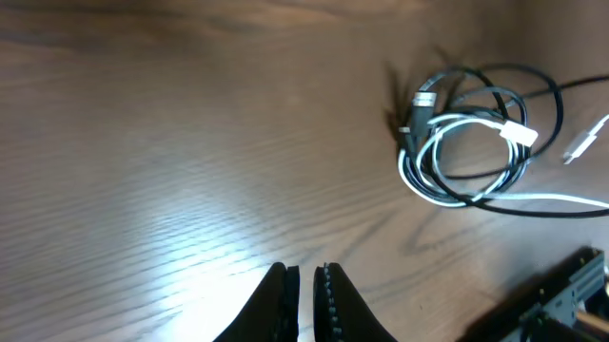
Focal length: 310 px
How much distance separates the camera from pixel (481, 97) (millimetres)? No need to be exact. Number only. 331
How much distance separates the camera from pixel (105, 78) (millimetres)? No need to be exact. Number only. 184
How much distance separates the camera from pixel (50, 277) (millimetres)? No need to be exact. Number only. 187
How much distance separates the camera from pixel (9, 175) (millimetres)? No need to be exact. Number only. 172
